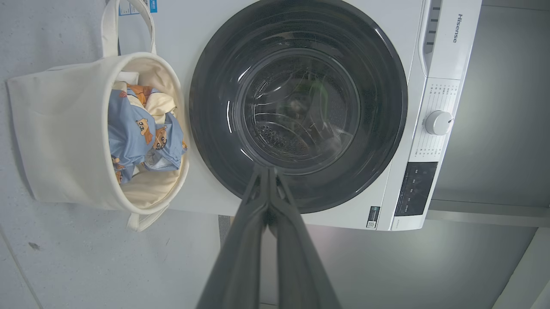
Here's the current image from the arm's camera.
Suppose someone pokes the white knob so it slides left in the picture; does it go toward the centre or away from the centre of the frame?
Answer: toward the centre
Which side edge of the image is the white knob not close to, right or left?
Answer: left
